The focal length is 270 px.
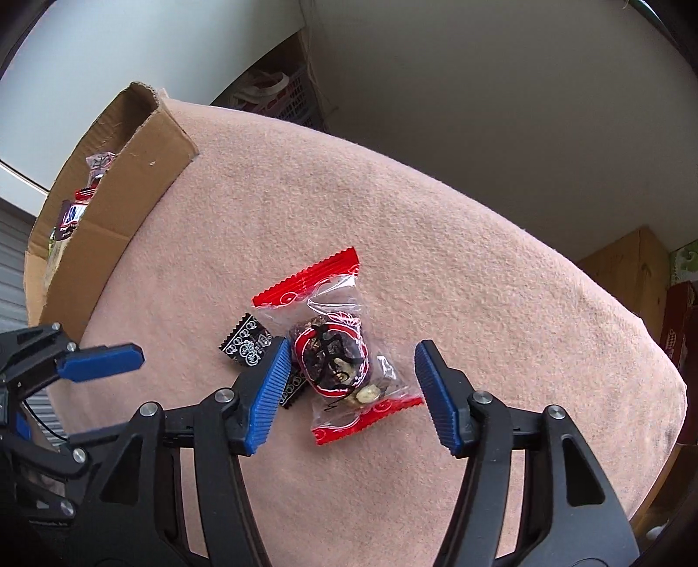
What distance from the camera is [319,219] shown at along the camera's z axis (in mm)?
155

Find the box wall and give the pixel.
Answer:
[126, 183]

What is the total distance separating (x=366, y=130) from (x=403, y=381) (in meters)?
0.795

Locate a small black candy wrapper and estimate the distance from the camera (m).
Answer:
[245,340], 0.134 m

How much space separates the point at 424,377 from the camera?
10.0 centimetres

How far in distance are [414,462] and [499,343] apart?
0.262 feet

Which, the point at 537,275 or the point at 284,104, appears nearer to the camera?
the point at 537,275

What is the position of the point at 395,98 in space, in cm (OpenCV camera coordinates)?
(11.1, -44.2, 56.0)

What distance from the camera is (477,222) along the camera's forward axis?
0.142 m

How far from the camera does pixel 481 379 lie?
0.123 meters

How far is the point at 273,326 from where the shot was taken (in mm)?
130

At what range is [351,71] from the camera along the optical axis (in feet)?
1.754

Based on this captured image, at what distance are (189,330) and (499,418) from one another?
17.3cm

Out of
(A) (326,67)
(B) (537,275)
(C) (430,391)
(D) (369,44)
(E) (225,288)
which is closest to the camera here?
(C) (430,391)

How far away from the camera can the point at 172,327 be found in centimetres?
15.2

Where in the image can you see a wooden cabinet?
[627, 266]

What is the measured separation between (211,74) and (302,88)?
322mm

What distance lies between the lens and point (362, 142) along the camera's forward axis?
0.813 m

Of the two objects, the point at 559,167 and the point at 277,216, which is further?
the point at 559,167

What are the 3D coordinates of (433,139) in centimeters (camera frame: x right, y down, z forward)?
(22.1, -36.3, 63.1)
